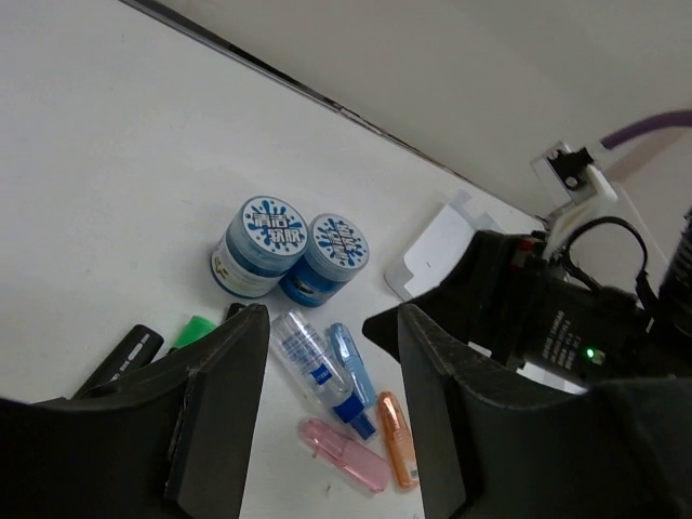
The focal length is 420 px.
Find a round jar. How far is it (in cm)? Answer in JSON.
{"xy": [263, 243], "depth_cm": 33.4}
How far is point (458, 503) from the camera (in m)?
0.075
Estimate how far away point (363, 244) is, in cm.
40.6
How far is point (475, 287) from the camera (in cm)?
24.0
